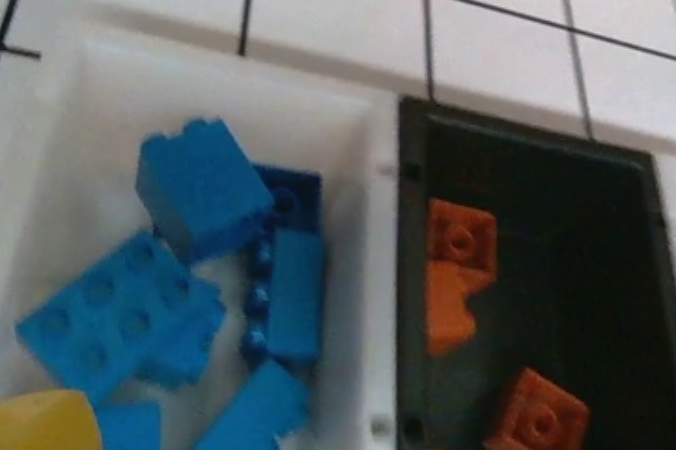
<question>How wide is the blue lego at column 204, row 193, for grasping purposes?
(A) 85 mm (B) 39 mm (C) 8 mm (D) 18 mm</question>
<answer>B</answer>
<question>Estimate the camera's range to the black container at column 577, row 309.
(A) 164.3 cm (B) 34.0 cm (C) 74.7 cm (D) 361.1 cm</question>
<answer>B</answer>
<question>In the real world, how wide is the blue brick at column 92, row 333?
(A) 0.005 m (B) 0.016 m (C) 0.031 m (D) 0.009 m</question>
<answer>C</answer>
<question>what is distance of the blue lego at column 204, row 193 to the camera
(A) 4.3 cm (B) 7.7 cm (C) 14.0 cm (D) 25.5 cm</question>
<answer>D</answer>
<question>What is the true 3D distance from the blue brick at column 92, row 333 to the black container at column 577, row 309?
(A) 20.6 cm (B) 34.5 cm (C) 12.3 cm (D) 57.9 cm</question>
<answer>A</answer>
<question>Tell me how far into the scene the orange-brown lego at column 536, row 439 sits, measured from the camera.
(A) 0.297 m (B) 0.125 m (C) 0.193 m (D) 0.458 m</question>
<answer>A</answer>
